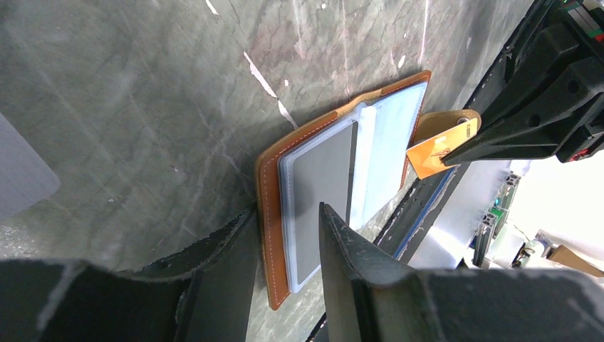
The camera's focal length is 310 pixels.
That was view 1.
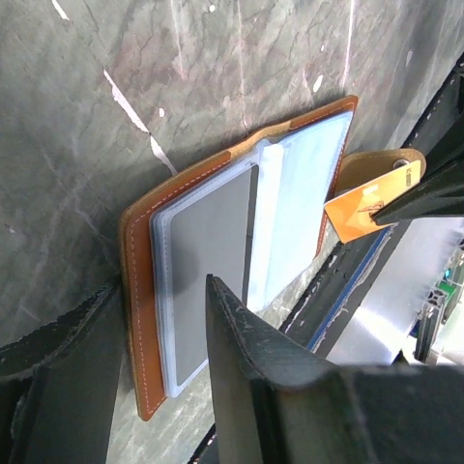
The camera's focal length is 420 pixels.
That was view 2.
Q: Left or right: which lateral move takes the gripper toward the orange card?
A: right
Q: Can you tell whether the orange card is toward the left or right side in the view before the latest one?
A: right
